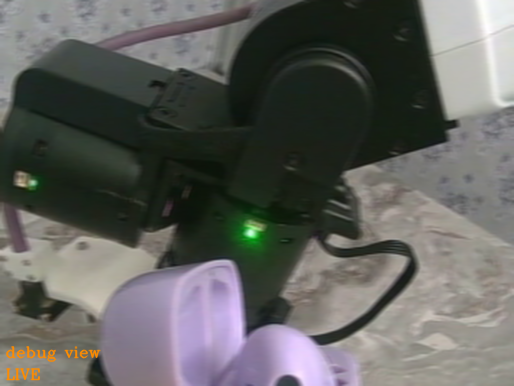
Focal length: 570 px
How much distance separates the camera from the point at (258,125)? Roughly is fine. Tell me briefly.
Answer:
Estimated at 18cm.
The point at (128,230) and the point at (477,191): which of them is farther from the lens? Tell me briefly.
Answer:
That's the point at (477,191).
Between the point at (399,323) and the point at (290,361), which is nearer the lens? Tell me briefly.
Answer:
It looks like the point at (290,361) is nearer.
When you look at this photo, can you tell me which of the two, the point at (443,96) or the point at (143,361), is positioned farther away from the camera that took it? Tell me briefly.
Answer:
The point at (443,96) is deeper.
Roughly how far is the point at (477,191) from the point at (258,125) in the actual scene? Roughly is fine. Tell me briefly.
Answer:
About 62cm.
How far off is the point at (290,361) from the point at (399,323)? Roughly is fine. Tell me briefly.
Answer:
Straight line: 45cm.
